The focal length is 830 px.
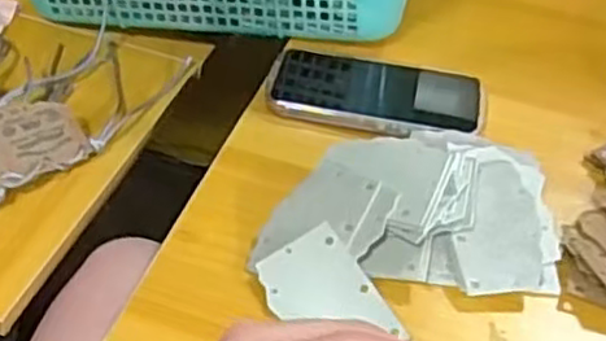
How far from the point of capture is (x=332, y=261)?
0.494m

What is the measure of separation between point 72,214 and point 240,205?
0.401 ft

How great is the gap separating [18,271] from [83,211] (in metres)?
0.065

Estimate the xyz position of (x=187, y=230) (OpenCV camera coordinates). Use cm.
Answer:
(-7.4, 3.8, 52.7)

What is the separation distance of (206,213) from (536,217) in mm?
205

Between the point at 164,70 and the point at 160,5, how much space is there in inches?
2.19

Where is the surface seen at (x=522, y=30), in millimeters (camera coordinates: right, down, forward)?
(189, -122, 741)

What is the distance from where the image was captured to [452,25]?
73.3 centimetres

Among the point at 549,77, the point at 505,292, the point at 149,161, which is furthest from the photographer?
the point at 149,161

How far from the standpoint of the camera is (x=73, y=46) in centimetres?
71.8

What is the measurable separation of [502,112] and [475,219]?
16.6 cm

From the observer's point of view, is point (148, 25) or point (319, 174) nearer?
point (319, 174)

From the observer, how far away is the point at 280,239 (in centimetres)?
51.3

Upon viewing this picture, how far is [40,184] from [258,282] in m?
0.190

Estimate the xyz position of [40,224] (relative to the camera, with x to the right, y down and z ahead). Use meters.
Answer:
(-0.180, 0.038, 0.559)

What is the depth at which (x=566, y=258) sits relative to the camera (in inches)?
20.71

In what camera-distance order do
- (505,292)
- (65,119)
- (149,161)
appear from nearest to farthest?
(505,292)
(65,119)
(149,161)

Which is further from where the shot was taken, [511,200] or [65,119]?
[65,119]

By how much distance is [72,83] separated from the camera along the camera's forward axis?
26.55 inches

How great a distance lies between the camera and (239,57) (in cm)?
88.9

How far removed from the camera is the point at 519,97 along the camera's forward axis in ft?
2.211

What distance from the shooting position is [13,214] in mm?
559
